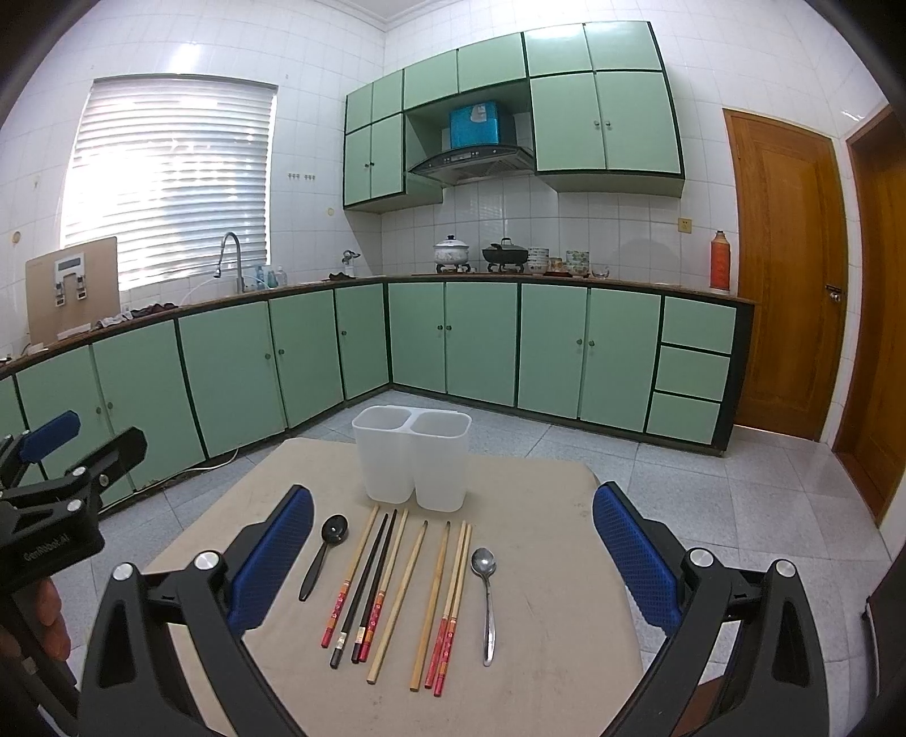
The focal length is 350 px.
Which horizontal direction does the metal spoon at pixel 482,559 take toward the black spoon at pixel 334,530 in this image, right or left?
left
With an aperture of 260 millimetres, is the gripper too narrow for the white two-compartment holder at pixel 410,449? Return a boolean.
false
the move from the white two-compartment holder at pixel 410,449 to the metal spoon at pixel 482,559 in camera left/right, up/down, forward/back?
84 millimetres right, 115 millimetres down, 65 millimetres back
